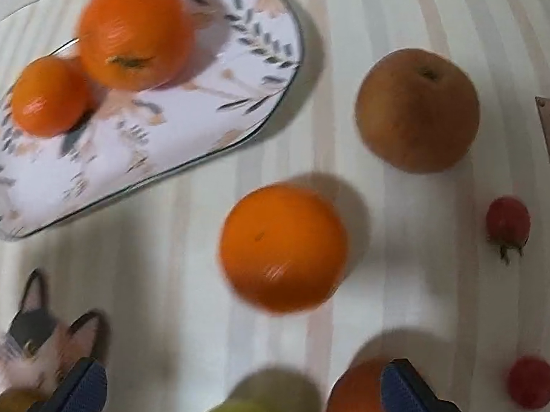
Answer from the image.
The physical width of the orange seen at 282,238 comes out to 58 mm.
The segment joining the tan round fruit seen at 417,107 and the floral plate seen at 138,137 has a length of 174 mm.
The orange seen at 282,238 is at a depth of 160 mm.
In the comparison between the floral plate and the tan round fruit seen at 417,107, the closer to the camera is the tan round fruit.
